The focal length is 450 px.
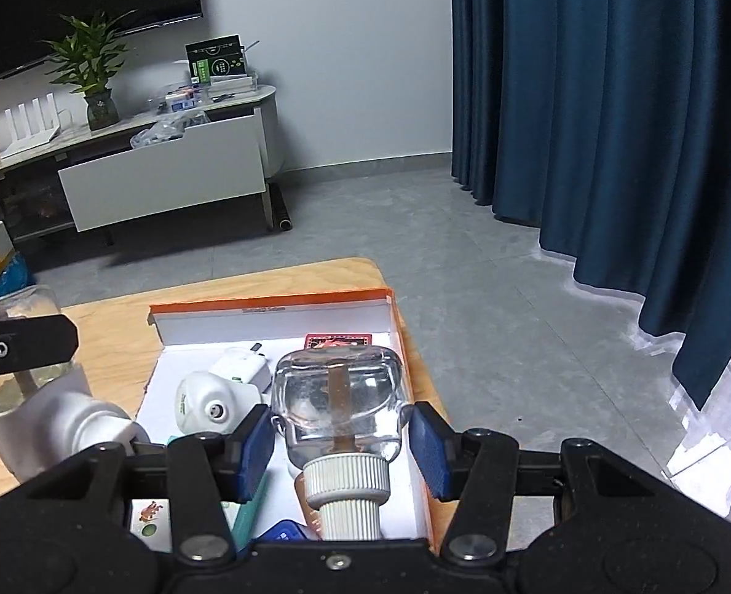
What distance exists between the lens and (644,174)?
89.8cm

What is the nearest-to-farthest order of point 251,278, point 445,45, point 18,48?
point 251,278 < point 18,48 < point 445,45

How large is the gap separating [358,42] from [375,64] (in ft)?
0.367

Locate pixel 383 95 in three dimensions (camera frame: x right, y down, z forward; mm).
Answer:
(76, -777, 1653)

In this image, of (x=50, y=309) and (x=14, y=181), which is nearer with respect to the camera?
(x=50, y=309)

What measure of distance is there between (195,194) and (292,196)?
0.520 meters

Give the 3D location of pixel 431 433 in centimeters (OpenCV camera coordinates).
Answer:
(1.7, 3.4, 11.0)

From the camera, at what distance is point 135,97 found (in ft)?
4.672

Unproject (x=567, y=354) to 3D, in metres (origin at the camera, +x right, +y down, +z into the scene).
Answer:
(0.447, 0.125, 0.941)

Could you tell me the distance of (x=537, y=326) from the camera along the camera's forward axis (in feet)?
3.366

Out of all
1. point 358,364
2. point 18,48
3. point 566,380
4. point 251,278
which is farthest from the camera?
point 18,48

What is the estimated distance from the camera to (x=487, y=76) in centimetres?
133.9

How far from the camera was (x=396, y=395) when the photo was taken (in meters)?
0.131

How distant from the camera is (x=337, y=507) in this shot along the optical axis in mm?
98

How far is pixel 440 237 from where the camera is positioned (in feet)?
4.610

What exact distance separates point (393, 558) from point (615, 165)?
43.46 inches

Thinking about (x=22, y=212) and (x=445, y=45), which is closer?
(x=22, y=212)

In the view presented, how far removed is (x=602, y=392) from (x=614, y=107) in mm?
624

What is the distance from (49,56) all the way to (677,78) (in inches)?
72.31

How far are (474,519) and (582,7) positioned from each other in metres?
1.213

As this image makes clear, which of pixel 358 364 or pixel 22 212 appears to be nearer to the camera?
pixel 358 364

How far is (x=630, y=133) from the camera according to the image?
86.8cm

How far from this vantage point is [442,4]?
4.798ft
